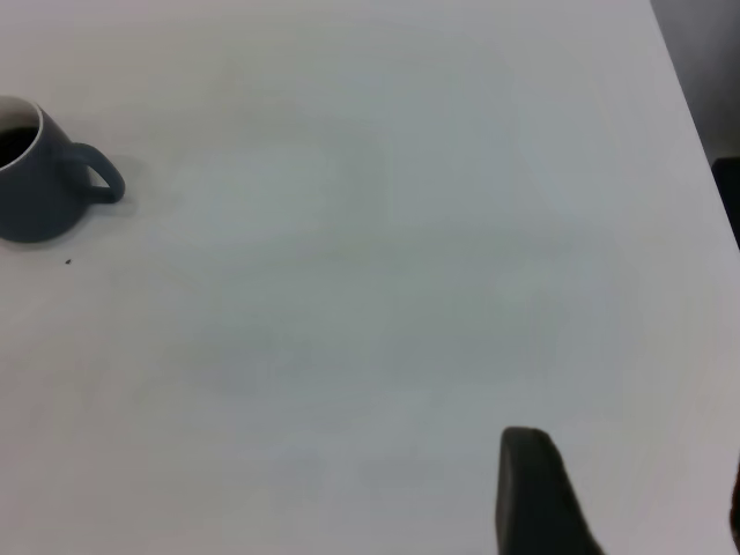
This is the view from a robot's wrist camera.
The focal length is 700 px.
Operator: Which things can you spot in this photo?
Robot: There is a dark grey mug, a pale tabletop, a tiny dark speck and dark gripper parts at the lower right.
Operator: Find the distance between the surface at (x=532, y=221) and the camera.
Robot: 56.0 cm.
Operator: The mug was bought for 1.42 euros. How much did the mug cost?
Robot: The mug cost 1.42 euros.
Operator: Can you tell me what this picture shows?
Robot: It shows a mostly empty, pale tabletop with a dark grey mug partly cut off at the left edge and dark gripper fingers at the lower right.
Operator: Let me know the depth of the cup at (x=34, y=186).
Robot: 49.8 cm.
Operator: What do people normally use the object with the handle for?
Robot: It is normally used for drinking hot drinks such as coffee or tea.
